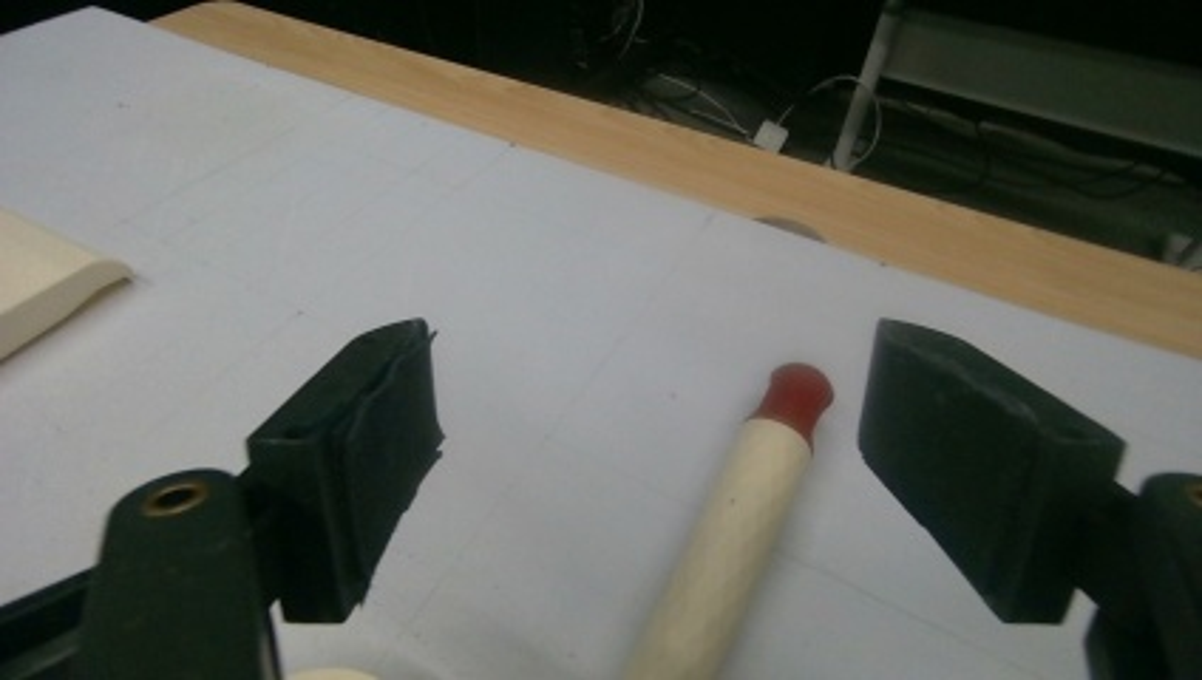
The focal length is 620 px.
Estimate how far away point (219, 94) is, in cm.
37.9
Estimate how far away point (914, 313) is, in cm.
25.4
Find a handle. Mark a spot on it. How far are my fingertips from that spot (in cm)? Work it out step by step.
Where the fingertips would meet: at (648, 375), depth ≈ 11.2 cm
Handle: at (690, 630), depth ≈ 15.4 cm
Forward = object depth - fingertip depth = 15.4 - 11.2 = 4.2 cm
Right of the fingertips ≈ 1.4 cm
Down from the fingertips ≈ 6.6 cm
Distance = √(forward² + right² + down²) = √(4.2² + 1.4² + 6.6²) = 7.9 cm
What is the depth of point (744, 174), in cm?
35.5
